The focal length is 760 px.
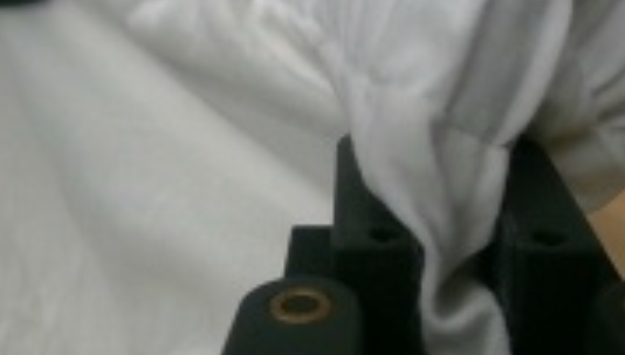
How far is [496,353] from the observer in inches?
3.17

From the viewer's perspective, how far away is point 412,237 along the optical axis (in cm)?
8.1

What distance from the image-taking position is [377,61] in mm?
86

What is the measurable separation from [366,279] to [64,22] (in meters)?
0.094

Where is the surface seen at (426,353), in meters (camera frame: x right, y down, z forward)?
(0.012, 0.019, 0.082)

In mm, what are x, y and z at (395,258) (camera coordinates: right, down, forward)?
(8, 8, 78)

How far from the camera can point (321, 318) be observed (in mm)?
69

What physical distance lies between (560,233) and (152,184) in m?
0.079

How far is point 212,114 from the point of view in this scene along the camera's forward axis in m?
0.127

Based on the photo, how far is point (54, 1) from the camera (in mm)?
147

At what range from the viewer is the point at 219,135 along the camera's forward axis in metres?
0.126

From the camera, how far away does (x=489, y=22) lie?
0.080 metres

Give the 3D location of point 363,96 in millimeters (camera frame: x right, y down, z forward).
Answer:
(6, -9, 88)

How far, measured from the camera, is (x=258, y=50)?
0.358 ft
